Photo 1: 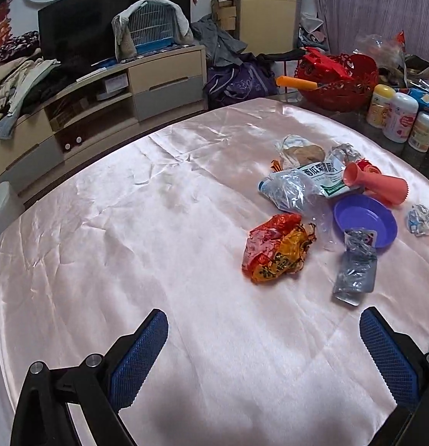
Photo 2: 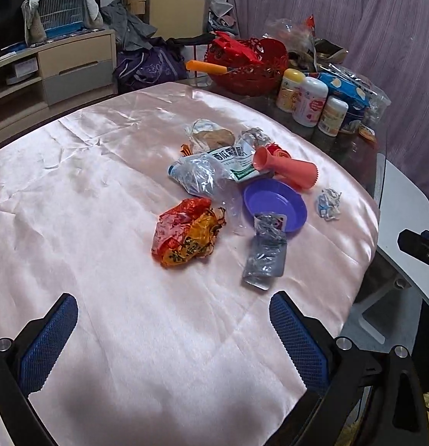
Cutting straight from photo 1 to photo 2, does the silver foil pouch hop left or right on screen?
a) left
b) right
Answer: a
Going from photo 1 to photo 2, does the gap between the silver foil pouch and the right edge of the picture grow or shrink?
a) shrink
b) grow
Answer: b
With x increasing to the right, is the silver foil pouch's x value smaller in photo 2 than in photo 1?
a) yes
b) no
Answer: a
